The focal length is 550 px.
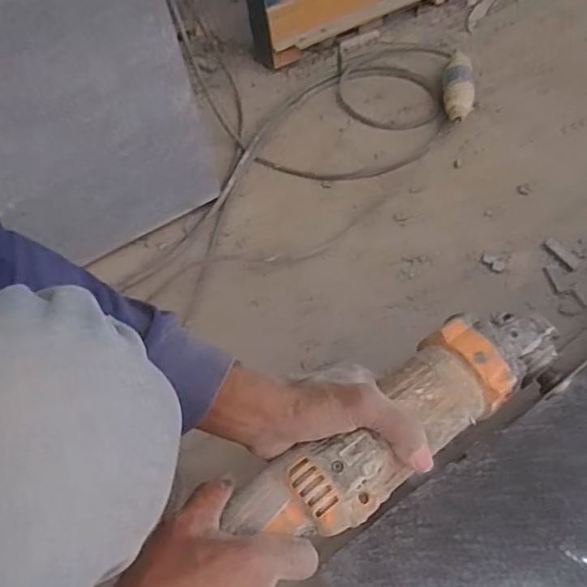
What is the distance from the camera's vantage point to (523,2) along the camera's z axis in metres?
1.125

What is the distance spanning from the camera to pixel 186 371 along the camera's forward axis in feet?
1.148

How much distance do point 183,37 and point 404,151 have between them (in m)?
0.491

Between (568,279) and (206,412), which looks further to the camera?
(568,279)

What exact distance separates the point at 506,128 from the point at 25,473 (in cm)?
91.9

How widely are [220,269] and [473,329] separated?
1.284 ft

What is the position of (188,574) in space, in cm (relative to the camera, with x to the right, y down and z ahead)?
(-5.6, 15.0, 29.5)

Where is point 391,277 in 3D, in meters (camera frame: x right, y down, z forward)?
(0.130, -0.021, 0.734)

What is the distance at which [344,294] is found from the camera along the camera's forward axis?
0.719 m

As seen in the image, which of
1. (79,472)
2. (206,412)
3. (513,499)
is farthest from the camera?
(513,499)

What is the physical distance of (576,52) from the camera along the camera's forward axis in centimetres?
101.1

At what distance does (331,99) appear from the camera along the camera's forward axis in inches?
37.36

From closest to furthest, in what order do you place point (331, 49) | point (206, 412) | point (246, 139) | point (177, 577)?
point (177, 577)
point (206, 412)
point (246, 139)
point (331, 49)

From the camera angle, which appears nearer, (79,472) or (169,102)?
(79,472)

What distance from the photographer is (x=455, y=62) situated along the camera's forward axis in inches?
36.86

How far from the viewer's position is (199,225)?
0.784m

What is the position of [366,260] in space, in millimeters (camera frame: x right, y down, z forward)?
(98, -44, 746)

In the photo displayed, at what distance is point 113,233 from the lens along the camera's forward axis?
0.726 m

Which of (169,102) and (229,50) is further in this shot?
(229,50)

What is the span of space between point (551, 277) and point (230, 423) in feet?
1.754

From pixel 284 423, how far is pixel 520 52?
0.958 m

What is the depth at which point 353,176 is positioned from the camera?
0.843 meters

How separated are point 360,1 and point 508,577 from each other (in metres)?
0.952
